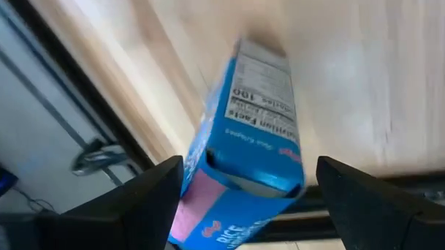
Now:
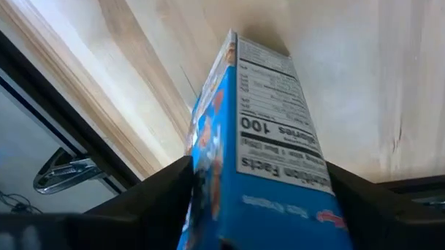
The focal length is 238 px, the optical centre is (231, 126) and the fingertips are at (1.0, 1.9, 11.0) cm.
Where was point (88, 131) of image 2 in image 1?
[118, 123]
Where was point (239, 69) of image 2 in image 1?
[239, 59]
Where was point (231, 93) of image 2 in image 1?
[230, 73]
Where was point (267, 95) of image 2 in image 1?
[258, 78]
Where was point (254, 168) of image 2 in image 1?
[237, 117]
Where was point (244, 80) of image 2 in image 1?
[241, 67]
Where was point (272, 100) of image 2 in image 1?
[262, 82]
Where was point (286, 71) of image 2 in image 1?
[281, 67]
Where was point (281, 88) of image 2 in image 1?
[271, 76]
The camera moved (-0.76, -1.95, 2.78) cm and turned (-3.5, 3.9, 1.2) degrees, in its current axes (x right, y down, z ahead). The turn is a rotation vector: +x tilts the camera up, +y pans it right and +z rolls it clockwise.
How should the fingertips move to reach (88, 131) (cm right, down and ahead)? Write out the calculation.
Match in image 1: (118, 123)
Lens distortion: small
Without the rotation = (118, 123) rotated by (3.5, -3.9, -1.2) degrees = (97, 111)
Disparity in y = 111 − 131 = -20 px
Pixels from centre = 111 − 126 = -15 px
Depth = (focal length × move down − pixels from centre × move ahead) ÷ disparity = (238 × (-1.95) − (-15) × 2.78) ÷ (-20) = (-464.1 − (-41.7)) ÷ (-20) = -422.4 ÷ (-20) = 21.1 cm
Right of the camera ≈ -12.9 cm
Down from the camera ≈ 0.5 cm
Offset = (right, down, depth) − fingertips = (-12.9, 0.5, 21.1) − (1.0, 1.9, 11.0) = (-13.9, -1.4, 10.1) cm
If I closed now, would that point be between the fingertips? no
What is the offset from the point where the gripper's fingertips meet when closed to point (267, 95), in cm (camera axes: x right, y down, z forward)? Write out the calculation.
Match in image 1: (258, 78)
Lens distortion: small
Without the rotation = (258, 78) rotated by (3.5, -3.9, -1.2) degrees = (241, 63)
Disparity in y = 63 − 95 = -32 px
Pixels from centre = 63 − 126 = -63 px
Depth = (focal length × move down − pixels from centre × move ahead) ÷ disparity = (238 × (-1.95) − (-63) × 2.78) ÷ (-32) = (-464.1 − (-175.14)) ÷ (-32) = -288.96 ÷ (-32) = 9.0 cm
Right of the camera = (x − centre x) × depth ÷ focal length = (267 − 231) × 9.0 ÷ 238 = 1.4 cm
Down from the camera = (y − centre y) × depth ÷ focal length = (95 − 126) × 9.0 ÷ 238 = -1.2 cm
Offset = (right, down, depth) − fingertips = (1.4, -1.2, 9.0) − (1.0, 1.9, 11.0) = (0.4, -3.1, -2.0) cm
If I closed now, would that point be between the fingertips? no
